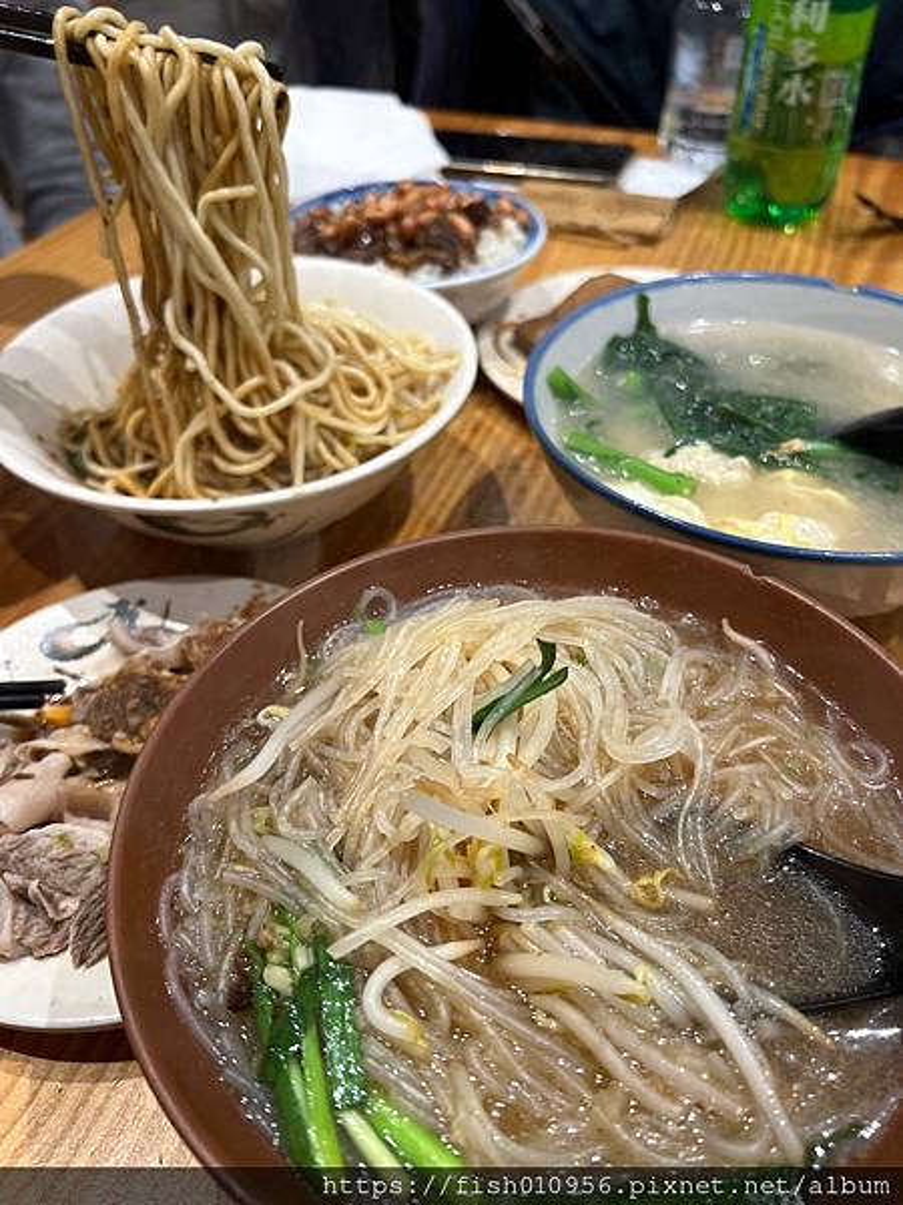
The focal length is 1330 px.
The wonton dumpling at <781, 529> and the small bowl of meat at <430, 235> differ in depth, and the closer of them is the wonton dumpling.
The camera's distance to the blue rimmed bowl at <476, 276> comes out to 61 centimeters.
From the lens, the white plate at <532, 306> is about 64 centimeters away.
Out of the spot at pixel <165, 444> and the spot at pixel <424, 814>, closest to the camera is the spot at pixel <424, 814>.
From where the picture was taken, the spot at pixel <396, 989> is about 35 centimeters away.
As far as I can tell, the spot at pixel <147, 806> is 37 centimeters from the camera.
From the small bowl of meat at <430, 235> to the white plate at <532, 306> it is 6 centimeters.
